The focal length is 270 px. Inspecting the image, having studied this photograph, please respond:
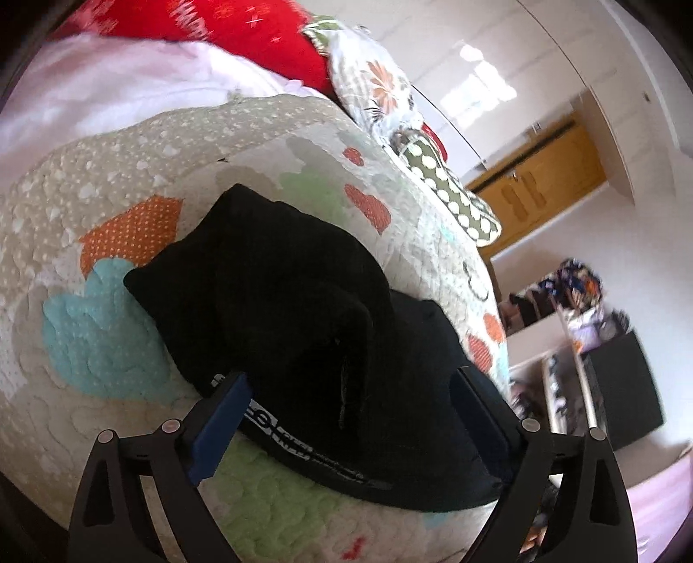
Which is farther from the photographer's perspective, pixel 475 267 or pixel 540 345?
pixel 540 345

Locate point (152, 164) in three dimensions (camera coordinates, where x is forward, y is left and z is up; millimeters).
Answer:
(173, 179, 122)

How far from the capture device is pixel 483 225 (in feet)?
2.469

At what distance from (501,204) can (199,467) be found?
10.341ft

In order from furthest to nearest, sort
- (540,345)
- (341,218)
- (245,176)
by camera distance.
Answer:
(540,345) > (341,218) > (245,176)

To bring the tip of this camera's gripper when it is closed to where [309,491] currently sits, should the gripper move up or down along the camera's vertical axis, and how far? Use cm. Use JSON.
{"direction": "down", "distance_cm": 9.6}

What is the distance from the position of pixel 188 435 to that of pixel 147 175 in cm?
22.2

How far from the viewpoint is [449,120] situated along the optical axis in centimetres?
169.0

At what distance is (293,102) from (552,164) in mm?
2931

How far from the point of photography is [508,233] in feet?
8.900

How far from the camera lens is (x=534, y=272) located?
93.12 inches

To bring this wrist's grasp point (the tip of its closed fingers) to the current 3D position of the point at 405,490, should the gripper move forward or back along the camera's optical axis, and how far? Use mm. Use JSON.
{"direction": "forward", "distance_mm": 45}

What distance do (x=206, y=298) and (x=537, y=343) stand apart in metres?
1.971

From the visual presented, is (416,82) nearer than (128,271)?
No

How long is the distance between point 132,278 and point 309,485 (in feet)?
0.583

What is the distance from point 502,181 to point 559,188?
754 millimetres

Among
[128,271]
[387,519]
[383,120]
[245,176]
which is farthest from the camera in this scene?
[383,120]

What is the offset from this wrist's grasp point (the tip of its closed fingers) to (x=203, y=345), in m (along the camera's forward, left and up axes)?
(0.004, 0.082, 0.008)

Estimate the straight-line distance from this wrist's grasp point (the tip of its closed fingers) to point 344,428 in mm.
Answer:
56

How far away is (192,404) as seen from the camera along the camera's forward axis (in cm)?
12.9

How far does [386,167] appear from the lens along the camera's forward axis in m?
0.539

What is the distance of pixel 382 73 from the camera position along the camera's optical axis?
552 mm

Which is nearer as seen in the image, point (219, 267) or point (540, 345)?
point (219, 267)

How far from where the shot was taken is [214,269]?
14.5 cm

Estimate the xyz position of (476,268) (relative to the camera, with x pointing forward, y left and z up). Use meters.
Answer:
(0.661, -0.338, 0.081)

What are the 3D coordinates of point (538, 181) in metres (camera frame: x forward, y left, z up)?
(2.161, -2.031, 1.256)

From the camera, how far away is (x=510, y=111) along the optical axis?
1.496m
